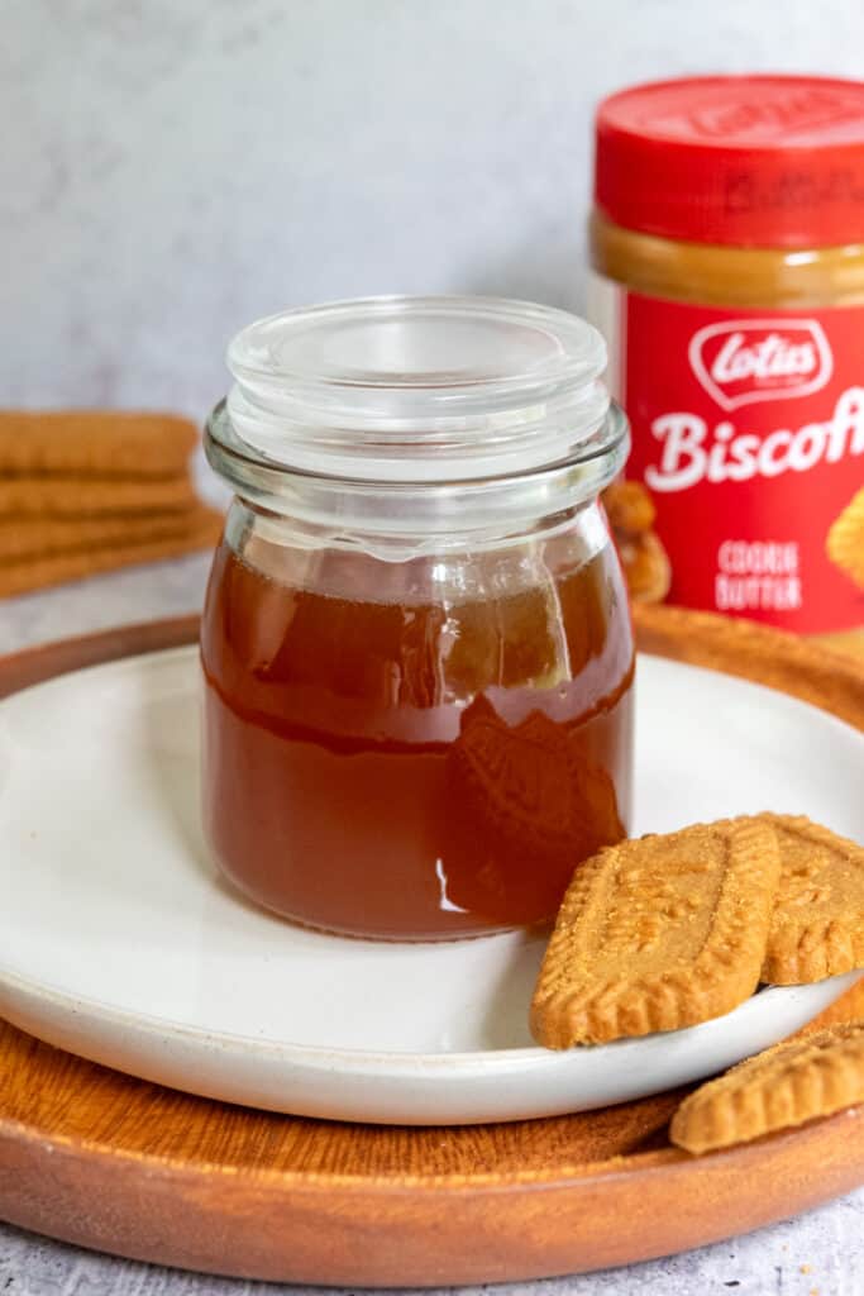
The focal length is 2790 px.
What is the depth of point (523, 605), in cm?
45.9
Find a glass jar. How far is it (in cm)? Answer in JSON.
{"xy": [414, 618], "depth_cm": 45.3}
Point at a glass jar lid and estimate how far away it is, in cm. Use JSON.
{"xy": [419, 418], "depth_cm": 44.5}
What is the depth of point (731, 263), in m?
0.563
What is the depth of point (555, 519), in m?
0.468
